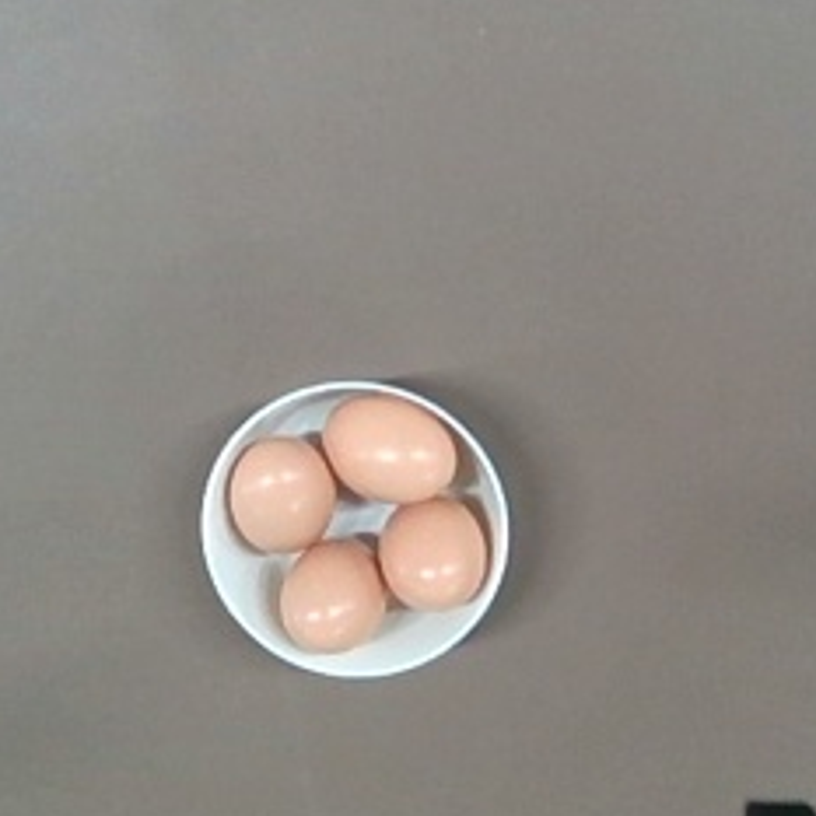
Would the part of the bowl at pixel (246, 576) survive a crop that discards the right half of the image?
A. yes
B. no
A
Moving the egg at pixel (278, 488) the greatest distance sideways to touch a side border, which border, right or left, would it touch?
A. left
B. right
B
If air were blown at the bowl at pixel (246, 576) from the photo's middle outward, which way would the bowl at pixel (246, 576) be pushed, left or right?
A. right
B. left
B
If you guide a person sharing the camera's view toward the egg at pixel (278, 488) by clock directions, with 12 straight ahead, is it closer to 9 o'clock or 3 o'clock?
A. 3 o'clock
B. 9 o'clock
B
